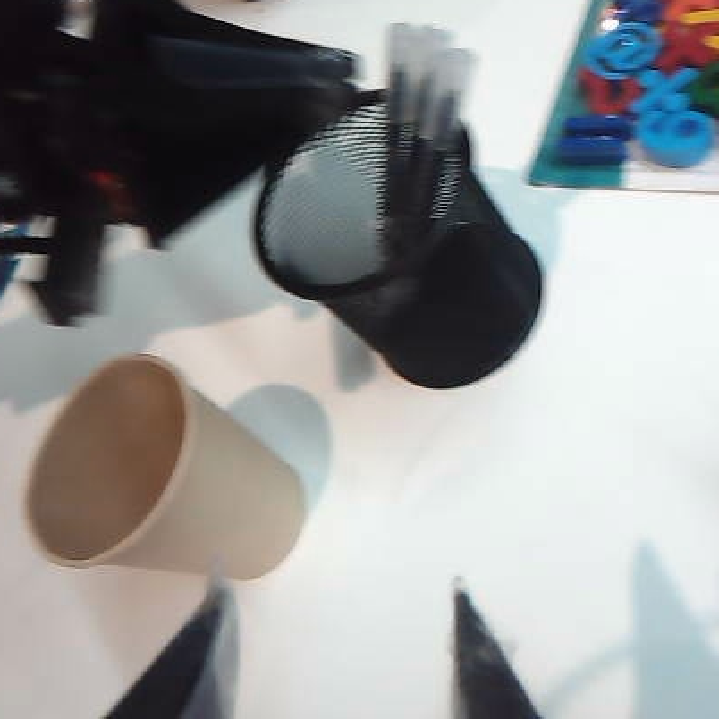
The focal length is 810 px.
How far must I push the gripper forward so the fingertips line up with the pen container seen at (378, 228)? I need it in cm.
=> about 25.6 cm
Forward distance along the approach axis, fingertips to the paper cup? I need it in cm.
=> about 18.4 cm
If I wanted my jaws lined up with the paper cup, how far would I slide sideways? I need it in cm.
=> 10.6 cm left
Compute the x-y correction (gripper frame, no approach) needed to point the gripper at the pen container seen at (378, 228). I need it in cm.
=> 1.2 cm left and 8.3 cm down
